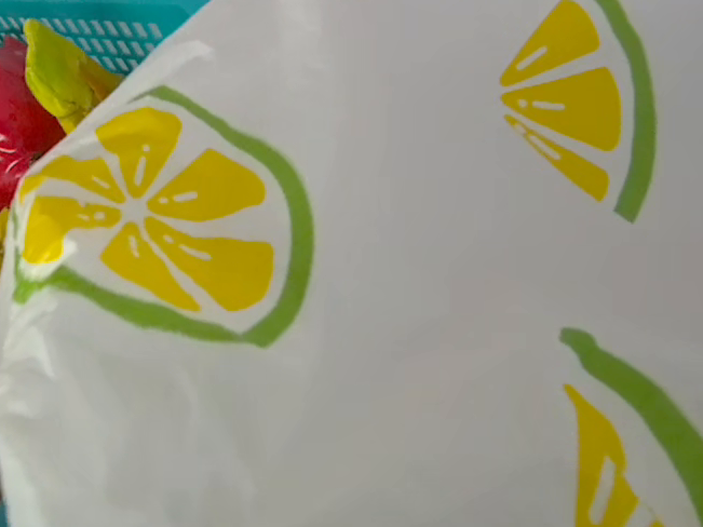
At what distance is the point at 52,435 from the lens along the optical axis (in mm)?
93

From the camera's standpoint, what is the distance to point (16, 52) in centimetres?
35.0

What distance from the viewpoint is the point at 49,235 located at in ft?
0.39

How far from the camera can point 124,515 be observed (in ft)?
0.30

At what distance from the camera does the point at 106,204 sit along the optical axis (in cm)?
12.7

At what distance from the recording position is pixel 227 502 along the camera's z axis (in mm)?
116
